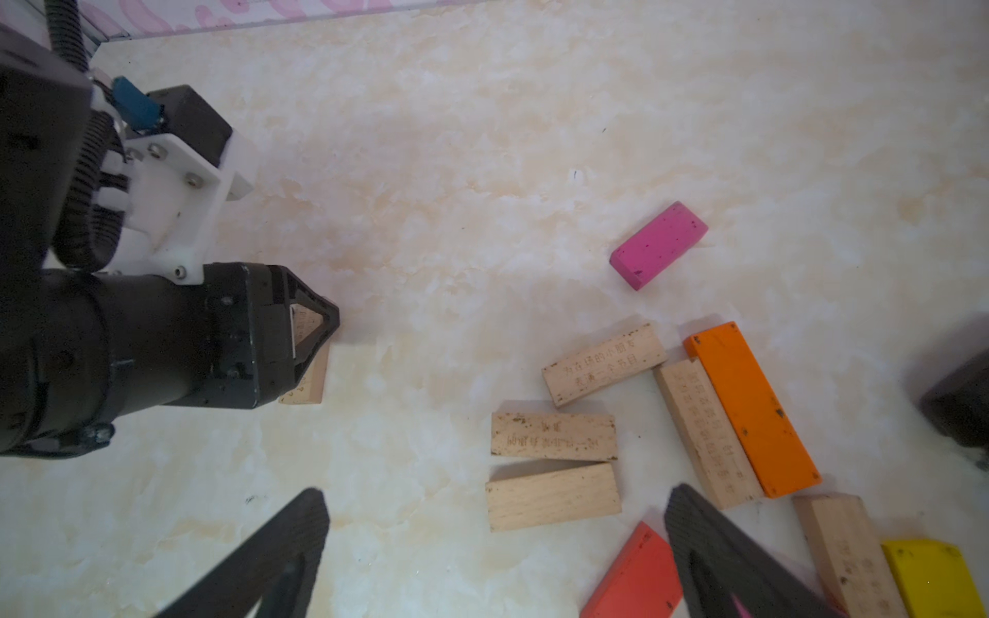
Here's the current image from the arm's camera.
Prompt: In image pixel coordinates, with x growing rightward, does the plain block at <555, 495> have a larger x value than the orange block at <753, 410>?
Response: no

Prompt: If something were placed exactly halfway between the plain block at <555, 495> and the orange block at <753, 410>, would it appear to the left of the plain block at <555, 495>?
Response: no

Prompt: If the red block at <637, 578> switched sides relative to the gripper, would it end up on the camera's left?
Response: yes

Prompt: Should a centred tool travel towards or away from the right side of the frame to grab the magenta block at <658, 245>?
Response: towards

